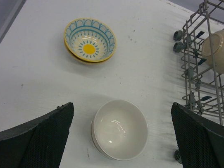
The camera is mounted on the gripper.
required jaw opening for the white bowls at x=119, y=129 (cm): 11
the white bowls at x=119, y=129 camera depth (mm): 367
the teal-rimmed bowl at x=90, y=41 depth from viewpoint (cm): 42
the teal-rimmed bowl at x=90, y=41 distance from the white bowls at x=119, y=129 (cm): 24
